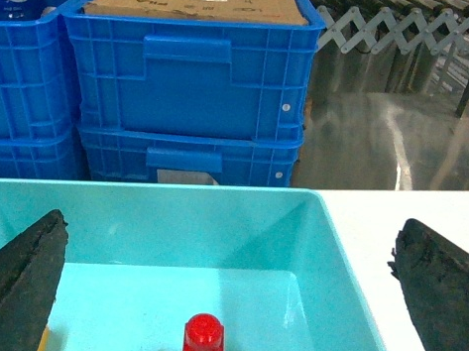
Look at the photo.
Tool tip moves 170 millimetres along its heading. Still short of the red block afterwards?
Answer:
No.
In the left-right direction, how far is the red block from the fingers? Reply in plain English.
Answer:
My estimate is 4 millimetres to the left.
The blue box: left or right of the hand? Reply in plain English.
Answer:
Right for the blue box.
